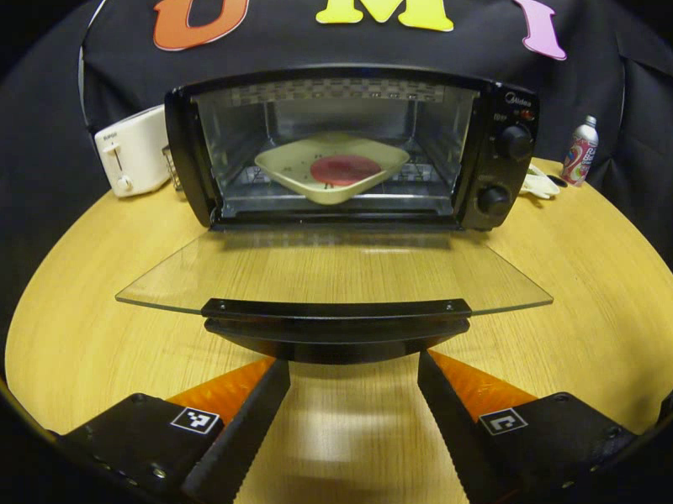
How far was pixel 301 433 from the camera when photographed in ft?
0.484

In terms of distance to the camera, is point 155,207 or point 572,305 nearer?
point 572,305

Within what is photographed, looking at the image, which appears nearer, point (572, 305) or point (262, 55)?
point (572, 305)

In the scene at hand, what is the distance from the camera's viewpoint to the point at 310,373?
18.6 cm

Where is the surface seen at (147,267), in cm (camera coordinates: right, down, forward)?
(-23.6, 2.3, 27.3)

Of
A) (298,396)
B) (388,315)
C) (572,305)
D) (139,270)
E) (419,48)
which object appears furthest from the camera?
(419,48)

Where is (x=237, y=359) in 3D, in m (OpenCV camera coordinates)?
(-0.083, 0.100, 0.194)

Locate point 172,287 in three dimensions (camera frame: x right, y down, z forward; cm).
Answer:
(-18.0, 4.5, 25.1)

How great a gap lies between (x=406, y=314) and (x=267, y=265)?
0.189 m

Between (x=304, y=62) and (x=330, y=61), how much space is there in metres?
0.064

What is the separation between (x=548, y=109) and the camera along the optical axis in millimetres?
514

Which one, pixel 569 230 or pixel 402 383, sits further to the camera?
pixel 569 230

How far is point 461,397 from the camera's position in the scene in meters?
0.091

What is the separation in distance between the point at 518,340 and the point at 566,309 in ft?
0.276

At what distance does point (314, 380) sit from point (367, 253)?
15.7cm

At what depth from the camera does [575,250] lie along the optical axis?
0.861 feet

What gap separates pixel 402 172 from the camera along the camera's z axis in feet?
0.985

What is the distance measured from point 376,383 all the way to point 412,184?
0.231 m

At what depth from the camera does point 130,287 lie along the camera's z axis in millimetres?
249

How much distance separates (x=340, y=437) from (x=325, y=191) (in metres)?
0.238

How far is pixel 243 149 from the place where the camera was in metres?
0.316

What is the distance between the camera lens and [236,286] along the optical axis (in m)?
0.253

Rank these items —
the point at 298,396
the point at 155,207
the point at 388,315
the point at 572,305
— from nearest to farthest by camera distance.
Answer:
the point at 388,315, the point at 298,396, the point at 572,305, the point at 155,207
